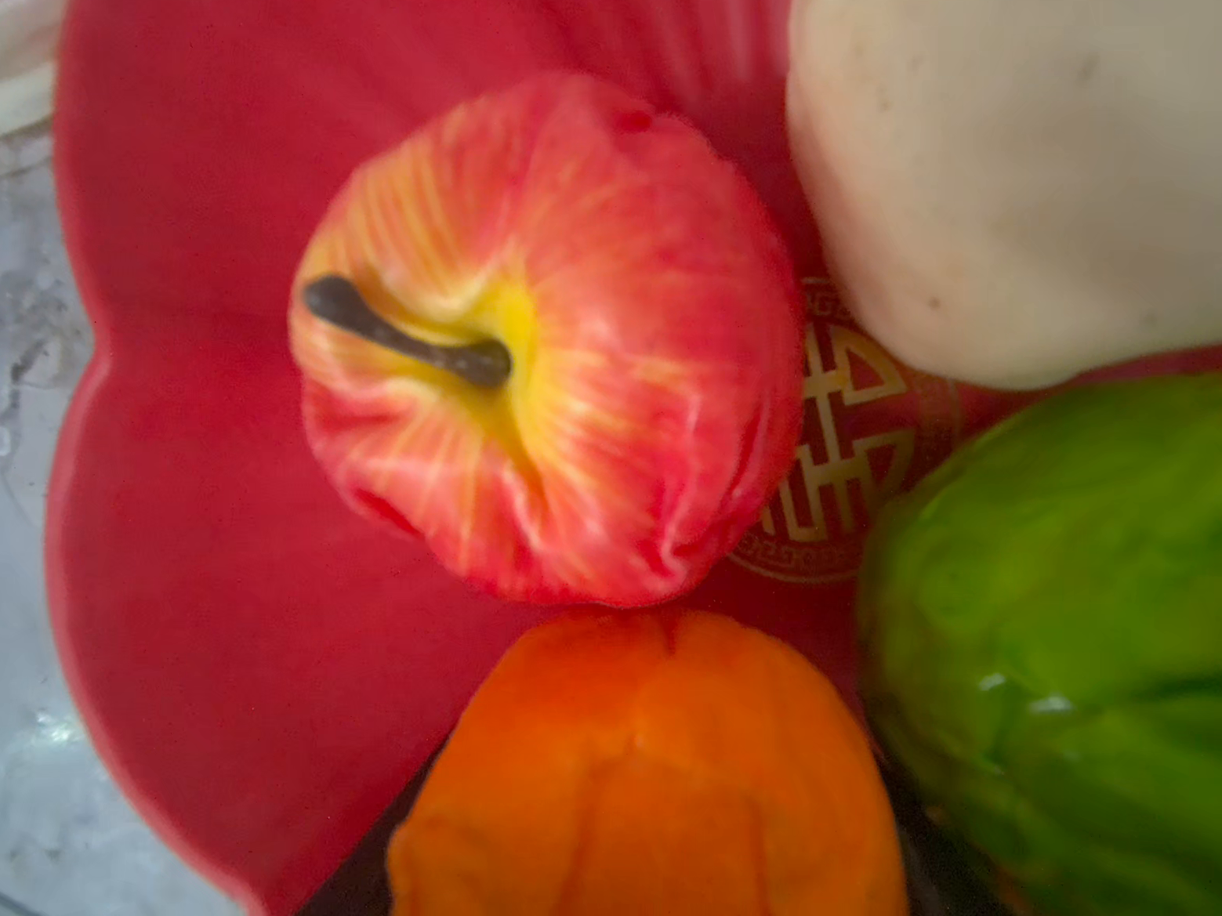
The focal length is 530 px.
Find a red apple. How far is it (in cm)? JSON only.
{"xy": [549, 248], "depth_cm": 5.0}
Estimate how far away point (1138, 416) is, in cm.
6.3
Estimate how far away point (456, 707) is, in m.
0.111
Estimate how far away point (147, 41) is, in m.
0.081
